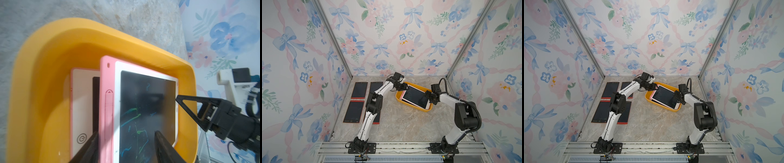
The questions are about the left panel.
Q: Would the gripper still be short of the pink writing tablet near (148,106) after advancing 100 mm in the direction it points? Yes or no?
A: no
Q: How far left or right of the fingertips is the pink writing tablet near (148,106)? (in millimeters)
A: 33 mm right
